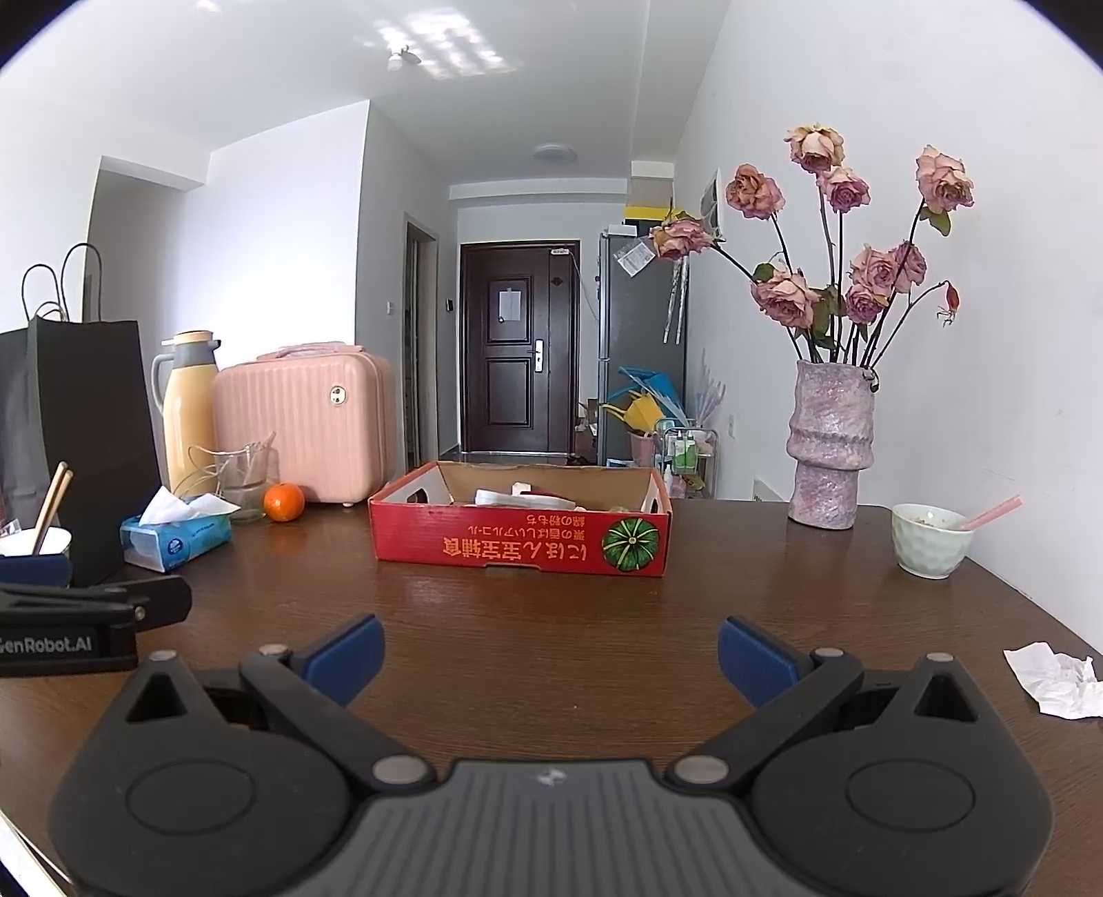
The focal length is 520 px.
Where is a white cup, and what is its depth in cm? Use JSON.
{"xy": [928, 549], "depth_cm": 47.4}
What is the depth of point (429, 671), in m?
0.36
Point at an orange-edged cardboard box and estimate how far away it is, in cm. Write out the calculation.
Location: (427, 518)
Edges: (370, 512), (670, 523)
Apparent size = sqrt((670 - 370)^2 + (523 - 512)^2) = 300 px
Actual size: about 32.1 cm
Distance = focal length * actual size / apparent size = 520 * 32.1 / 300 = 55.6 cm
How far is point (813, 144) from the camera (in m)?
0.45
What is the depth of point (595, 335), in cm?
470.3
